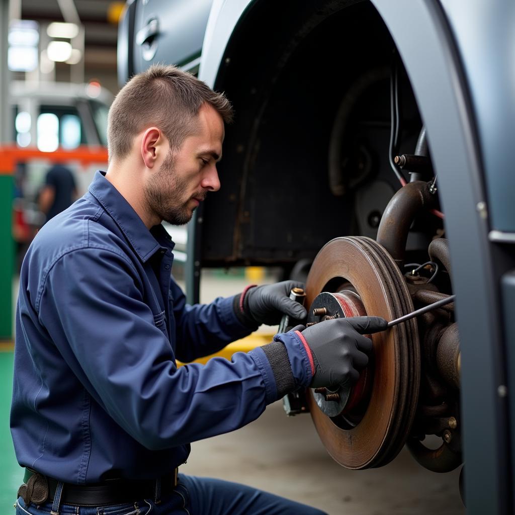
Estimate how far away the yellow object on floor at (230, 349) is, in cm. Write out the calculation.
Endpoints: (199, 363), (274, 330)
Real span ~ 29.3 cm
Apparent span = sqrt((274 - 199)**2 + (363 - 330)**2) = 82 px
Focal length ~ 630 px
Distance = focal length * real span / apparent span = 630 * 29.3 / 82 = 225.1 cm
